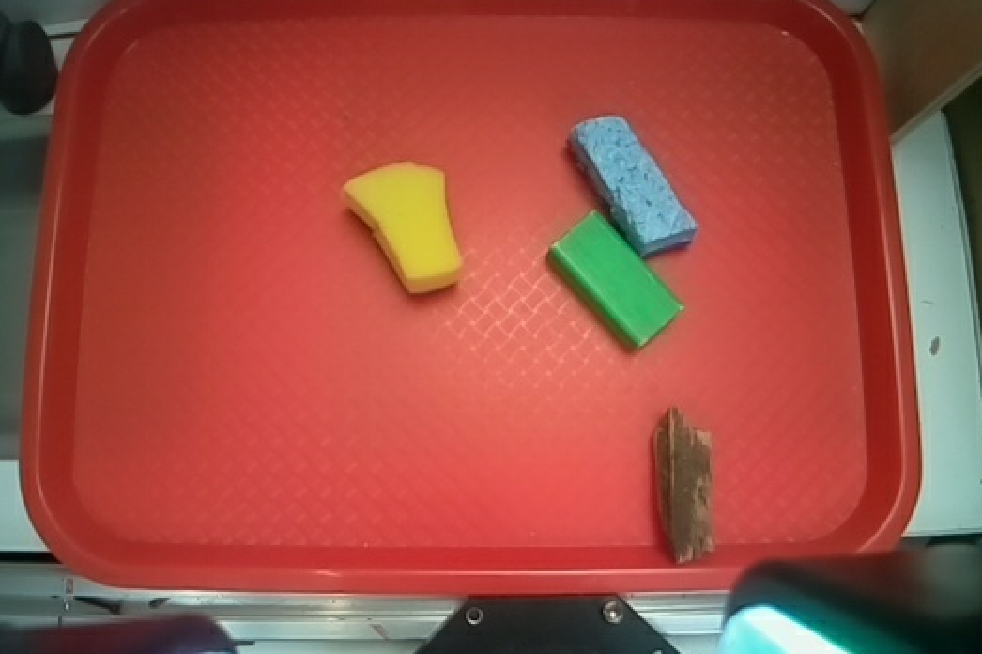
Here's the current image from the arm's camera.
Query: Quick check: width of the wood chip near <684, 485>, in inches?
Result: 1.0
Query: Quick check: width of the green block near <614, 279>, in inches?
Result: 1.2
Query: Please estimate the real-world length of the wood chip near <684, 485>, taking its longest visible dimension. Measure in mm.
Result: 65
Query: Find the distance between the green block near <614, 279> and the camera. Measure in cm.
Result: 27.8
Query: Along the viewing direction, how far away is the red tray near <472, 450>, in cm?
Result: 28.4
